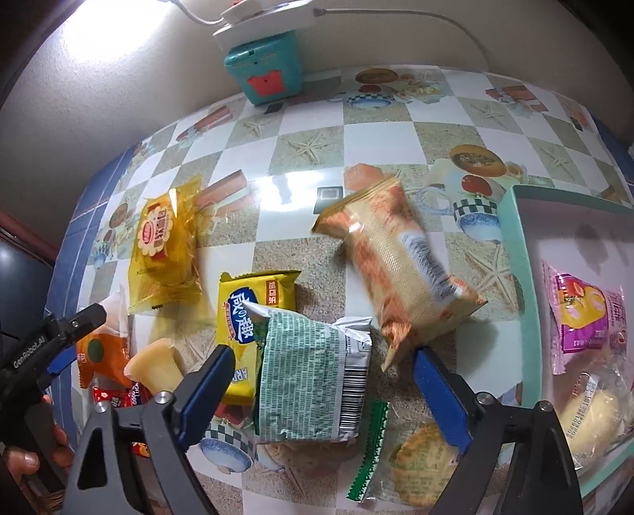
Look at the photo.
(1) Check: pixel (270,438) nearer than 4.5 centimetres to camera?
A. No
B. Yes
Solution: A.
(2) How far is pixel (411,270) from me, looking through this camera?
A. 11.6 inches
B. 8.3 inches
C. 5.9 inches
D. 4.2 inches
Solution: D.
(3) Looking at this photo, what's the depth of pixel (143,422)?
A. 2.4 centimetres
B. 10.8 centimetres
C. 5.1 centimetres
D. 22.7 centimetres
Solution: C.
